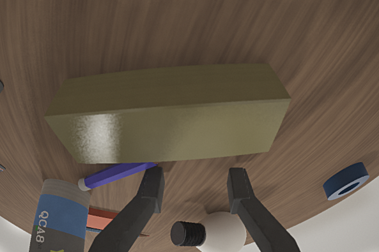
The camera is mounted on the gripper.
Fingertips to the roll of tape at (345, 180), what's the distance?
A. 333 millimeters
B. 174 millimeters

B

